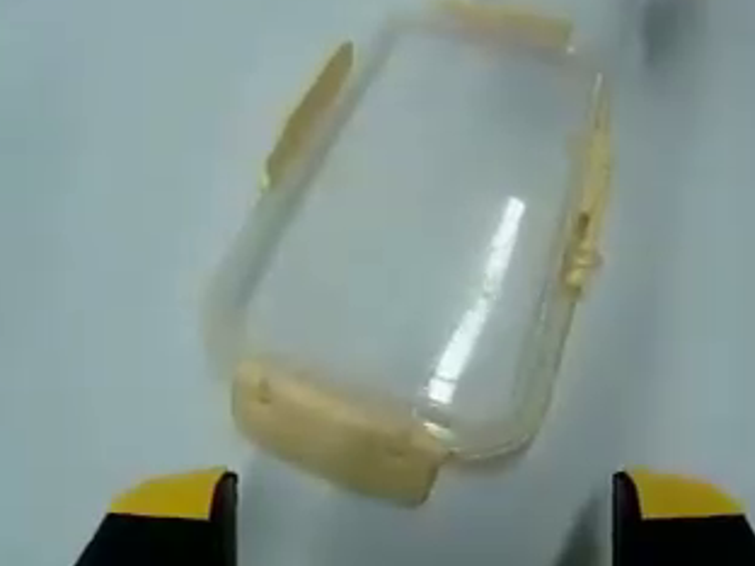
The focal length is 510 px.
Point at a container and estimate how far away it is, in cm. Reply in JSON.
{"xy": [402, 279], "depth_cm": 16.7}
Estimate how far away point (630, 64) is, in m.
0.22
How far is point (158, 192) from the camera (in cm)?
18.2
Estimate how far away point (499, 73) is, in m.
0.21
